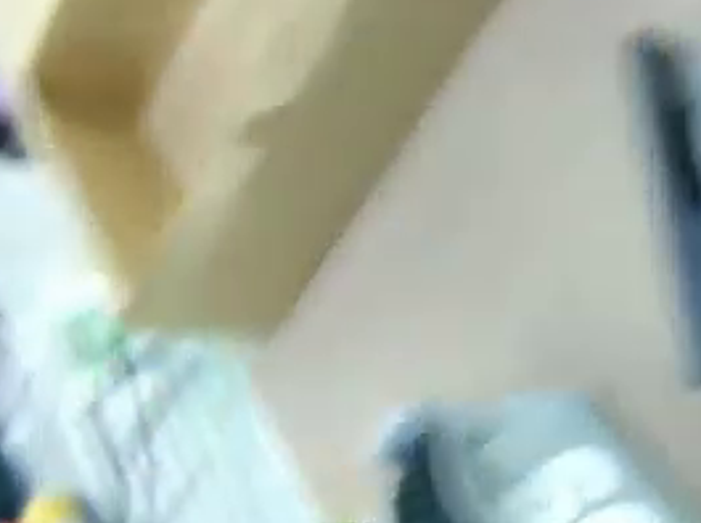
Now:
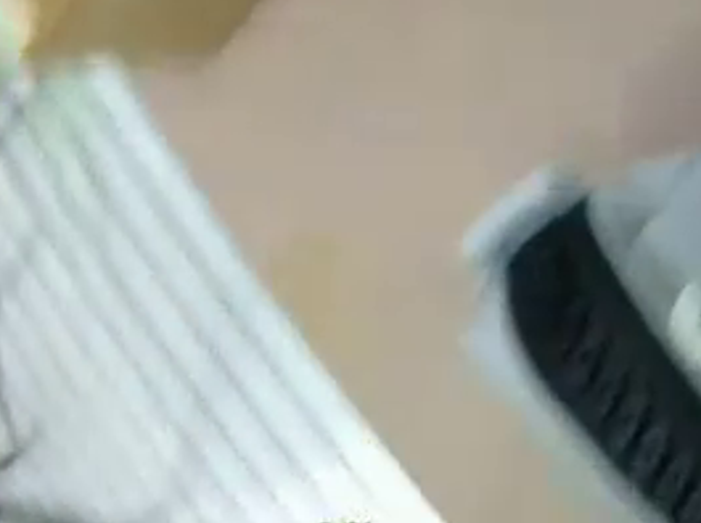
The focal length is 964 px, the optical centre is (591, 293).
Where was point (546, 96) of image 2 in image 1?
[475, 358]
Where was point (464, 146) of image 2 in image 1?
[426, 396]
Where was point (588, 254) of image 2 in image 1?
[436, 460]
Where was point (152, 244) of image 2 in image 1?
[280, 482]
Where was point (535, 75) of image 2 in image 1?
[467, 342]
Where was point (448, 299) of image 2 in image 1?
hidden
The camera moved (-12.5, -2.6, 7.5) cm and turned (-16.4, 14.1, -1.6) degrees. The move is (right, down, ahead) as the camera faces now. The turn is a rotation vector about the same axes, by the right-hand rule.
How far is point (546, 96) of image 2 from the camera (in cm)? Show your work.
Match in image 1: (475, 358)
Lens distortion: small
Without the rotation = (475, 358) rotated by (16.4, -14.1, 1.6) degrees = (216, 65)
Parallax in x = 216 - 546 = -330 px
Pixels from centre = 216 - 591 = -375 px
Depth = (focal length * move right - pixels from centre * move ahead) / parallax = (964 * (-12.5) - (-375) * 7.5) / (-330) = (-12050 - (-2812.5)) / (-330) = -9237.5 / (-330) = 28.0 cm
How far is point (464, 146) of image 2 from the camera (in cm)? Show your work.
Match in image 1: (426, 396)
Lens distortion: small
Without the rotation = (426, 396) rotated by (16.4, -14.1, 1.6) degrees = (161, 105)
Parallax in x = 161 - 464 = -303 px
Pixels from centre = 161 - 591 = -430 px
Depth = (focal length * move right - pixels from centre * move ahead) / parallax = (964 * (-12.5) - (-430) * 7.5) / (-303) = (-12050 - (-3225)) / (-303) = -8825 / (-303) = 29.1 cm
